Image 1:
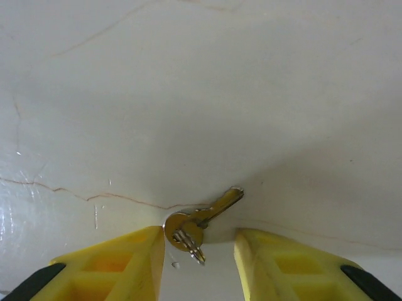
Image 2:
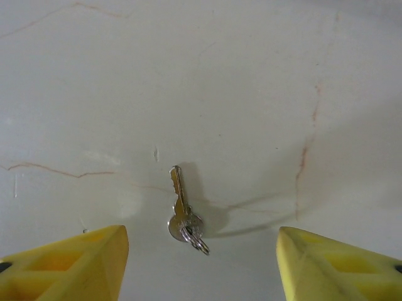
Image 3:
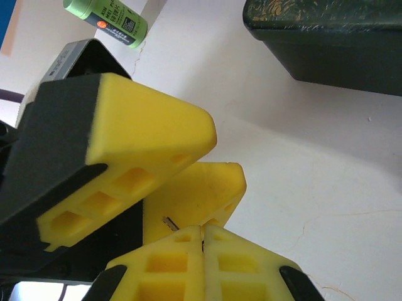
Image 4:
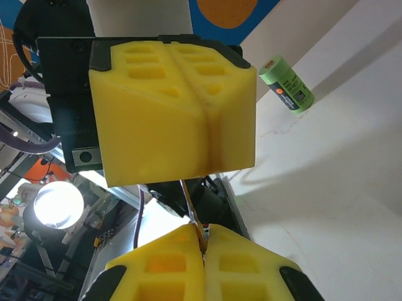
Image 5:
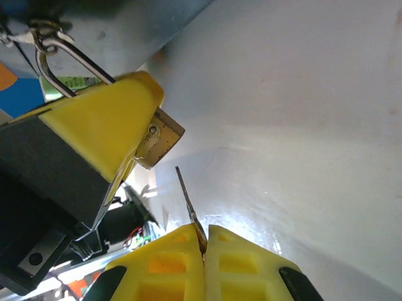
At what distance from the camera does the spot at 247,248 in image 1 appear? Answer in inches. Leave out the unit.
3.2
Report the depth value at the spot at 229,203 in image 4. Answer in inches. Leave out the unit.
18.0
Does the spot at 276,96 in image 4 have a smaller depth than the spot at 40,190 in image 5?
no
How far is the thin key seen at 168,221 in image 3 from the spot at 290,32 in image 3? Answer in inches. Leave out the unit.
4.8
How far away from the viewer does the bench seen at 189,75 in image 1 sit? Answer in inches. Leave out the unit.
2.9
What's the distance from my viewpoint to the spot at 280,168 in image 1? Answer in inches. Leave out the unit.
3.1
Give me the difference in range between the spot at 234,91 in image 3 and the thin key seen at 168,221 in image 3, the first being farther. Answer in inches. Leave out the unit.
5.4
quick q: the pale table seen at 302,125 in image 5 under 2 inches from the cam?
no
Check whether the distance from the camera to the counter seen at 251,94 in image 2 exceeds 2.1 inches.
yes
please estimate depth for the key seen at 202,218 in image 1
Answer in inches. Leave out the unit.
3.5
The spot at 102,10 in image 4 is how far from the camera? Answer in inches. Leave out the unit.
4.9
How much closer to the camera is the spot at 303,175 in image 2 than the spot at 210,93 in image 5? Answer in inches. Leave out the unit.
1.9
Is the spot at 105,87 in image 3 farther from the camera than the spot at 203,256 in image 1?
no
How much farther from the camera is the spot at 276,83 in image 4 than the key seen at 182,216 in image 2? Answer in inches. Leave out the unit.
13.4
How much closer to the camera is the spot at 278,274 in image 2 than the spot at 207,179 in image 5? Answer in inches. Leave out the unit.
2.8
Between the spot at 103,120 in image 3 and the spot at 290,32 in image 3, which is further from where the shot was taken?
spot at 290,32 in image 3
